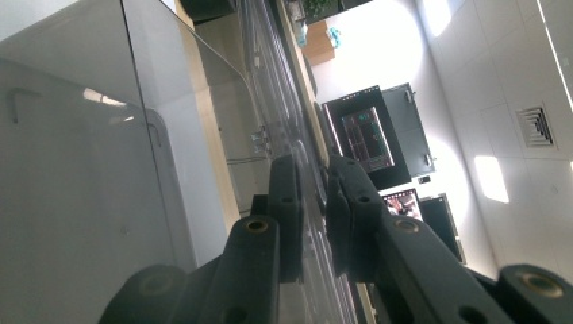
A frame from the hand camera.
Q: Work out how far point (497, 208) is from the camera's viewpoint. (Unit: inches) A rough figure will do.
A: About 135 inches.
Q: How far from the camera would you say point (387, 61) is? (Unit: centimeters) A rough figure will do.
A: Its depth is about 399 centimeters.
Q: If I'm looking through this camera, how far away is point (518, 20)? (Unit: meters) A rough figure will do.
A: Close to 2.47 meters.
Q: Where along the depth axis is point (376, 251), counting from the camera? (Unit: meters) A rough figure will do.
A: Close to 0.08 meters.
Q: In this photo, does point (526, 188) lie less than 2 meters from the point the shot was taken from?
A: no
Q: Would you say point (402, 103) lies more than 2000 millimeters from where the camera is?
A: yes
